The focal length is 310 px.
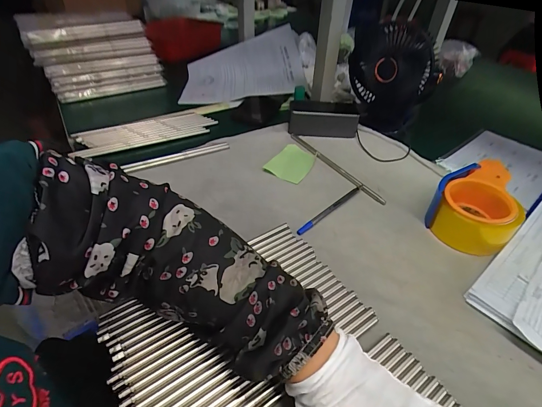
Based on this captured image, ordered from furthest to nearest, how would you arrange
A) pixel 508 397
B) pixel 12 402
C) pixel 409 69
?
1. pixel 409 69
2. pixel 508 397
3. pixel 12 402

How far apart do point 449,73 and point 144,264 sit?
1029 mm

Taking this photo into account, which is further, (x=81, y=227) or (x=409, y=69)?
(x=409, y=69)

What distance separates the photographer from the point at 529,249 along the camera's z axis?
1.232ft

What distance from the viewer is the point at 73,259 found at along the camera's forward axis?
0.18 m

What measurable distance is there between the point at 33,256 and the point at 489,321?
399mm

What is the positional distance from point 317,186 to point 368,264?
0.476ft

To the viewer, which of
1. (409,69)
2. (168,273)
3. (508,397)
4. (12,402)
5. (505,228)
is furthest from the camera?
(409,69)

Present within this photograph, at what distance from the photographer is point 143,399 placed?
241 mm

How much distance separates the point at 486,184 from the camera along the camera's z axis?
0.41 meters

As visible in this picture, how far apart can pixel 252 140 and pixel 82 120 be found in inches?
18.02

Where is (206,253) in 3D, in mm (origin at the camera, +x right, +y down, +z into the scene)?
(-47, 36, 223)

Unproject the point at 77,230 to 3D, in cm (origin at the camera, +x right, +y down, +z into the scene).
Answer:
(-11.8, 1.7, 18.8)

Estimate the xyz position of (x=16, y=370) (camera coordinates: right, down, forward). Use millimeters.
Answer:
(-146, 95, 175)

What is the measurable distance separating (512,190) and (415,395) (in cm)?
42.5

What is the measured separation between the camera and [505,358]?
28.7cm

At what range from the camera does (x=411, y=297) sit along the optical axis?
332 mm

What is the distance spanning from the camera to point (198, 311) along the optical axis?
0.23 meters

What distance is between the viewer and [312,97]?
0.66m

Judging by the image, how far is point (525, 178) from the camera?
0.53m

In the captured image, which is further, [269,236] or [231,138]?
[231,138]

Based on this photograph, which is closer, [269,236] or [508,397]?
[508,397]

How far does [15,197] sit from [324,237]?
1.017 feet
